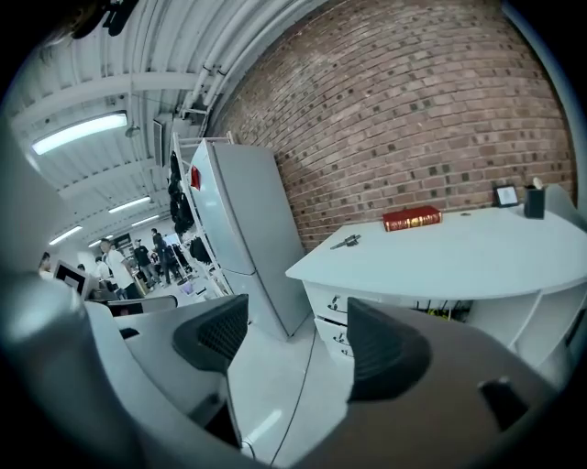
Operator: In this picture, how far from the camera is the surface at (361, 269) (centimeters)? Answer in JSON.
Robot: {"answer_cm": 39.5}
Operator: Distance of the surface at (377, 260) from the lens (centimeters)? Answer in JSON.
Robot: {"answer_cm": 40.6}
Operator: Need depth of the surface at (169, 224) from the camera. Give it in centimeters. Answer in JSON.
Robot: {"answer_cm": 425.9}
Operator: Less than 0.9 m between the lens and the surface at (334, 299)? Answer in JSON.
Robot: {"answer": true}
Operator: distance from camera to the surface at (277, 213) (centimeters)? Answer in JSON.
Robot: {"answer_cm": 100.0}
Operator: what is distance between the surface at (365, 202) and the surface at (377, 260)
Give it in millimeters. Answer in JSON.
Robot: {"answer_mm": 501}
